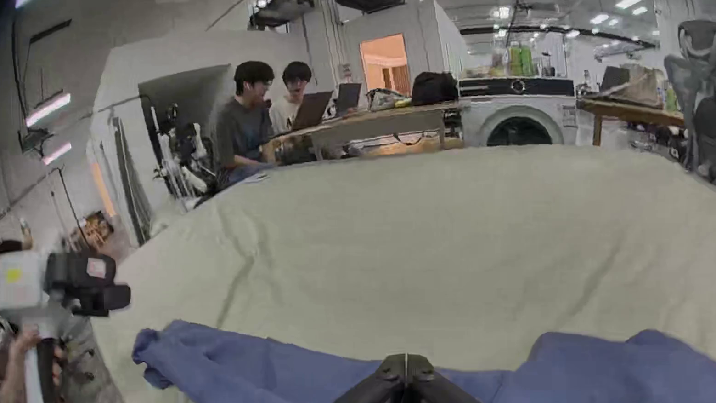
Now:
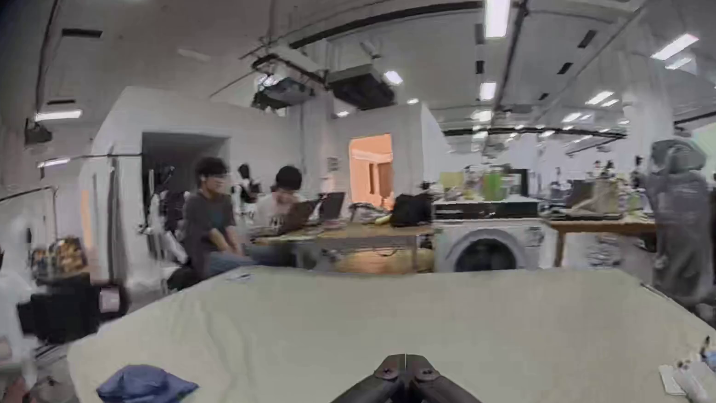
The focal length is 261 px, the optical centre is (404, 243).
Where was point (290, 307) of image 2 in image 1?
[309, 190]
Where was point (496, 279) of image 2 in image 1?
[531, 156]
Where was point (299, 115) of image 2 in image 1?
[301, 28]
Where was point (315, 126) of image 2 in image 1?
[320, 36]
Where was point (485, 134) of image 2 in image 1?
[506, 32]
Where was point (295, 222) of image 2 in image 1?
[310, 118]
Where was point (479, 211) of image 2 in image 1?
[508, 86]
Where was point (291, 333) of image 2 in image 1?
[312, 210]
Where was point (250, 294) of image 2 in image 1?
[267, 189]
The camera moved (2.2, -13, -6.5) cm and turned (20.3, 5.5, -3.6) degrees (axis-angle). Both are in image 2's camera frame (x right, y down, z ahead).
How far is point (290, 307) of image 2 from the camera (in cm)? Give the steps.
Same point in image 1: (309, 190)
Lens distortion: too large to triangulate
Depth by eye ≈ 81.0 cm
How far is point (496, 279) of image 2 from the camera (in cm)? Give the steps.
Same point in image 1: (531, 156)
Lens distortion: too large to triangulate
Depth by eye ≈ 99.6 cm
